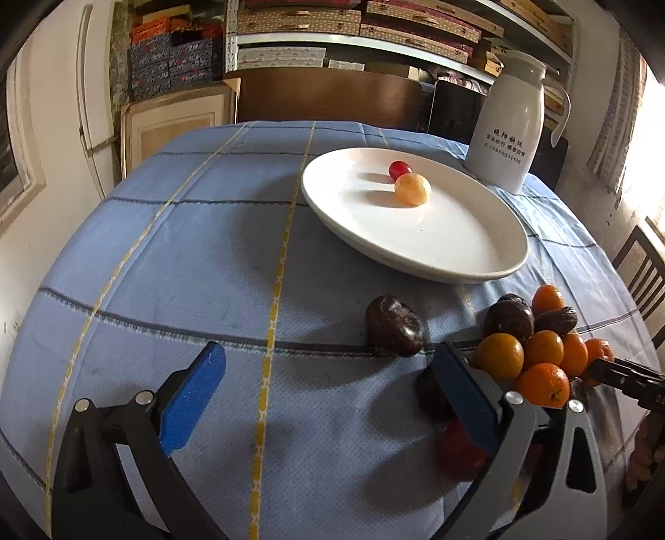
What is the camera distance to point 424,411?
13.1 centimetres

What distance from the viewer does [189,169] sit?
1.065ft

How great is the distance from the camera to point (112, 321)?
0.144 meters

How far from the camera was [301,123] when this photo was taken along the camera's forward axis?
52.8 cm

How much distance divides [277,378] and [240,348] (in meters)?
0.032

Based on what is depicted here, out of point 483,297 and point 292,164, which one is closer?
point 483,297

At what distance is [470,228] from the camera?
0.870ft

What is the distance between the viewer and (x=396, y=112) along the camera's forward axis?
3.249 ft

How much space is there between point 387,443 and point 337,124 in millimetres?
614

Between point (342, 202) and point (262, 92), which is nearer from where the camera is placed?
point (342, 202)

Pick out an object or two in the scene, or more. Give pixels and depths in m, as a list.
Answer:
- dark fruit (394, 325): 0.139 m

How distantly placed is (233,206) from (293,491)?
26.4 cm

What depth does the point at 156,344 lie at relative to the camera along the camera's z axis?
0.467 feet

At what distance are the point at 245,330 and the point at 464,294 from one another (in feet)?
0.587

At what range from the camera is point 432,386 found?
4.89 inches

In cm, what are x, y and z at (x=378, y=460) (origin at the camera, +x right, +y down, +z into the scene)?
(2.7, 10.1, 11.0)

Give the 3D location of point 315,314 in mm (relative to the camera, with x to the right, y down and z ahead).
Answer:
(-9, 28, 176)

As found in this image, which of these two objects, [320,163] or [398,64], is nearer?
[320,163]
